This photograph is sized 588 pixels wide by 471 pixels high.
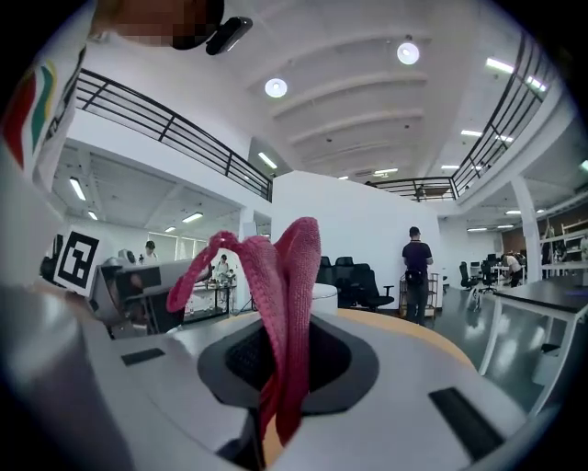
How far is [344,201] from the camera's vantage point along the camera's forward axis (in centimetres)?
325.3

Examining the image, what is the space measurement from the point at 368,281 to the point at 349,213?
1.60 m

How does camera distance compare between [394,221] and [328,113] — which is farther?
[328,113]

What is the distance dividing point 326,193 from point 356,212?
3.061ft

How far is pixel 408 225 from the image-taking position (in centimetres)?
259.8

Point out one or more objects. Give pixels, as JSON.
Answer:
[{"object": "cloth", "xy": [271, 303]}]

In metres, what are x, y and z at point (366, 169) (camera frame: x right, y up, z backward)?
(4.299, 4.022, -6.909)

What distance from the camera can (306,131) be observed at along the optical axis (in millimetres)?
5200

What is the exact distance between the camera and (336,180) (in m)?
3.44

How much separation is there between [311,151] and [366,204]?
485.7 centimetres

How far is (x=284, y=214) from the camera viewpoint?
3.90m

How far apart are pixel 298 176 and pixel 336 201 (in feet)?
4.91

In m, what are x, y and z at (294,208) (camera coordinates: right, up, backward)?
(0.098, 0.874, -3.778)

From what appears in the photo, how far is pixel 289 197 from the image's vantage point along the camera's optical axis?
3.92 metres

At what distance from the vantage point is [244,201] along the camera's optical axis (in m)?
3.42

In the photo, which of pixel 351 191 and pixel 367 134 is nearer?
pixel 351 191

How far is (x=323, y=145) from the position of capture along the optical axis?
5828 mm
